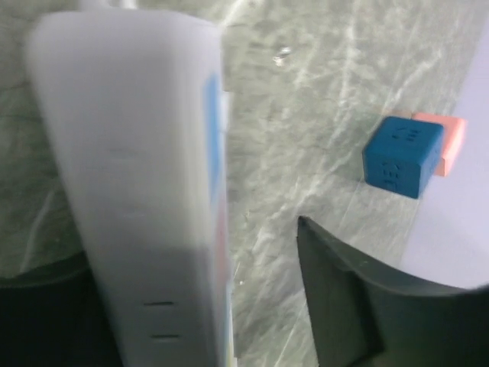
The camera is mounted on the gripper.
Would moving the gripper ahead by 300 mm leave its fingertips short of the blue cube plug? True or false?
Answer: False
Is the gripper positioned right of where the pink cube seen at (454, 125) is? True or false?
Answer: False
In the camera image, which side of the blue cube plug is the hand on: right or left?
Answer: Left
